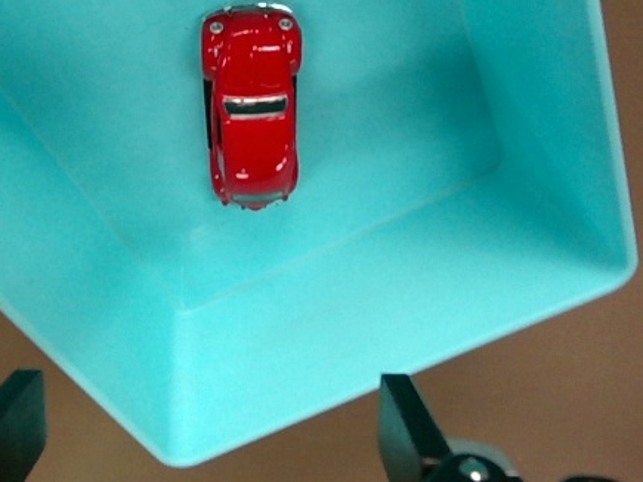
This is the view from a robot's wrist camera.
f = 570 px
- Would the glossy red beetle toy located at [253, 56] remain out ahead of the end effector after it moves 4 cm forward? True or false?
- True
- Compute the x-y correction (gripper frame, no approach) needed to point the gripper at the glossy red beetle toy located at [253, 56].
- Right by 11 mm, then up by 103 mm
